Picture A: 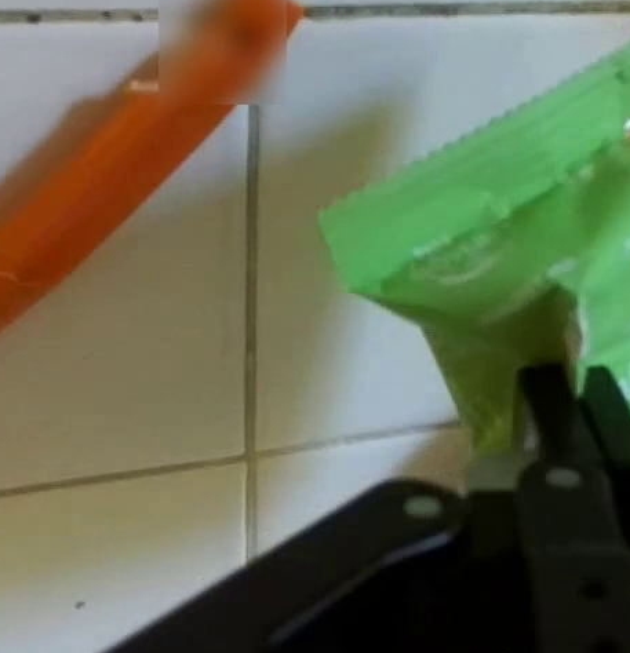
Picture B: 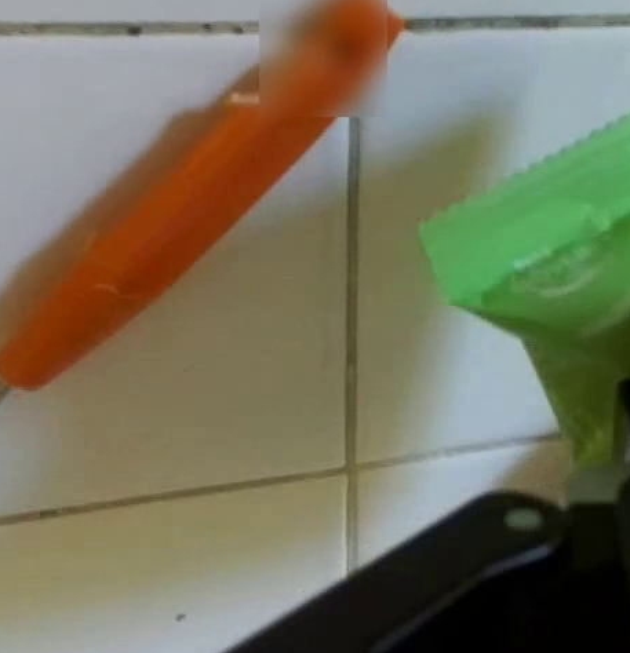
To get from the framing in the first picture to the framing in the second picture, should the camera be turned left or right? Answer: Left.
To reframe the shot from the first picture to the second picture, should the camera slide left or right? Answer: Left.
